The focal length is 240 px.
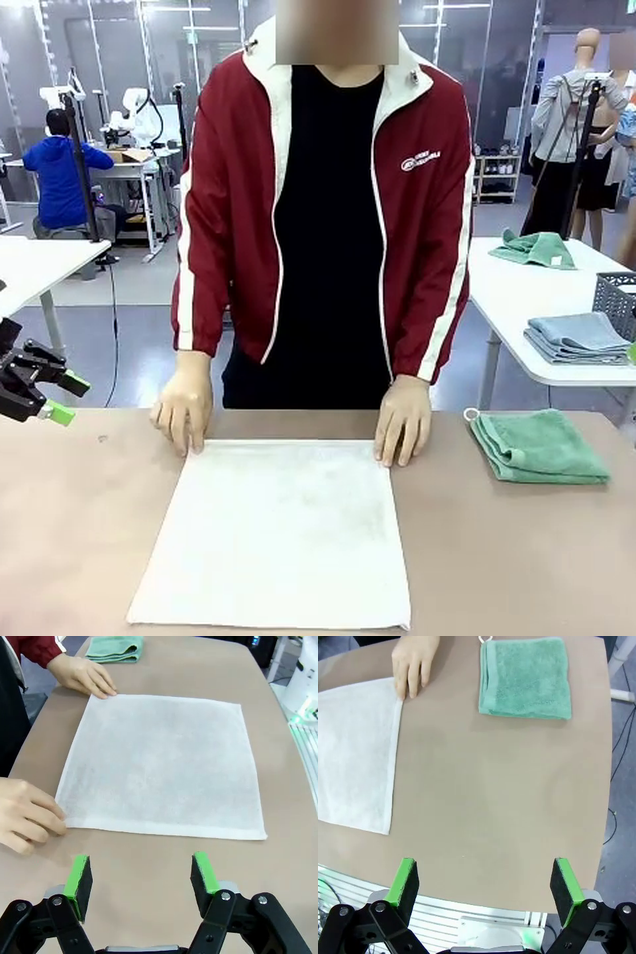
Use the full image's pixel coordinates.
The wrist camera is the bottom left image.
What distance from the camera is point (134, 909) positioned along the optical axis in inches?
11.77

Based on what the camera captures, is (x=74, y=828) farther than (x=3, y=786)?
Yes

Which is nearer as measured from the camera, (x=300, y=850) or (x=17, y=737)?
(x=300, y=850)

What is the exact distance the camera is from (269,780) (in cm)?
42.2

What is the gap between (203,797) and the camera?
1.296 ft

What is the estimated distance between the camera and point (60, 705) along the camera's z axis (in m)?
0.514

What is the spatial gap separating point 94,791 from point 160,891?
193 millimetres

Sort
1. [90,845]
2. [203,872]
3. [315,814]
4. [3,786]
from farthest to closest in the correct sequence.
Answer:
[315,814]
[90,845]
[3,786]
[203,872]

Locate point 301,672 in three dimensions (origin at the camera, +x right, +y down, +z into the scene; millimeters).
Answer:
(487, -409, 636)

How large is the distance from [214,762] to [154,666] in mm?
364

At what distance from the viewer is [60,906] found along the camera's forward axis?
0.294 feet

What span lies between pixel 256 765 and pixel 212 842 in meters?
0.188

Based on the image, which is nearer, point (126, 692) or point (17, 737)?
point (17, 737)

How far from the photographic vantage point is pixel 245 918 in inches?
3.65

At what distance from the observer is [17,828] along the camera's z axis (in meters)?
0.270

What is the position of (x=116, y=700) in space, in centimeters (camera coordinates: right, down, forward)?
(-9.6, -22.1, 52.1)

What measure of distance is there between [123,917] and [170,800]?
0.636ft

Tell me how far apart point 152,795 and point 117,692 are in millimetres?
301

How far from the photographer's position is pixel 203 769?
42.6cm

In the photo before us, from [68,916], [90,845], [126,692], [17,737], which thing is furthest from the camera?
[126,692]

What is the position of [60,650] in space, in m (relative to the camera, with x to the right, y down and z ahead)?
(-0.234, -0.355, 0.476)

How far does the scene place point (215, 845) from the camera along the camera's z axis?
353mm

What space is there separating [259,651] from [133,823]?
217.4 cm
